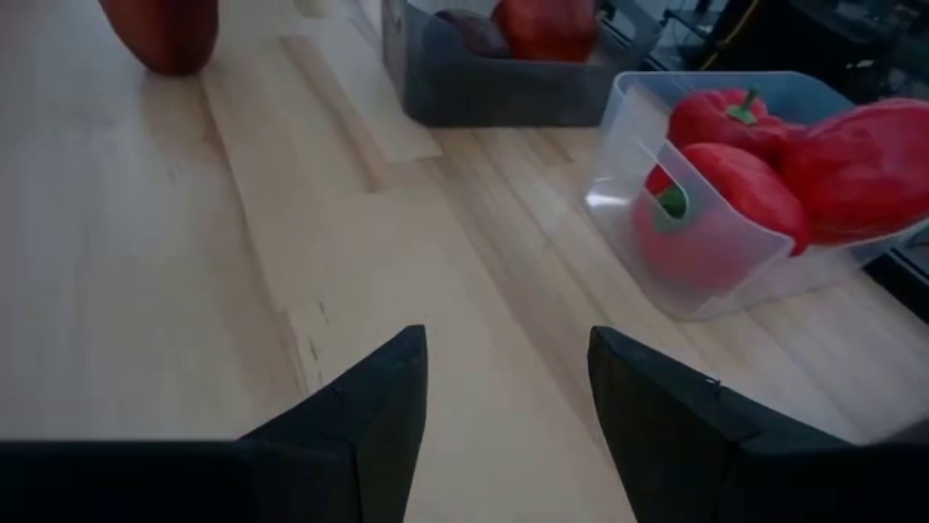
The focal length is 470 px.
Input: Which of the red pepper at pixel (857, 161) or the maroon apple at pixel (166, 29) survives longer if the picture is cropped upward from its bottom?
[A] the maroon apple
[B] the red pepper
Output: A
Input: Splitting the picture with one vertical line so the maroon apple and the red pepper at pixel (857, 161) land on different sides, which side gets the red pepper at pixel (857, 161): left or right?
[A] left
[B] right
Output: B
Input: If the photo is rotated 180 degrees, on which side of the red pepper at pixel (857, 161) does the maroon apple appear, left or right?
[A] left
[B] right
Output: B
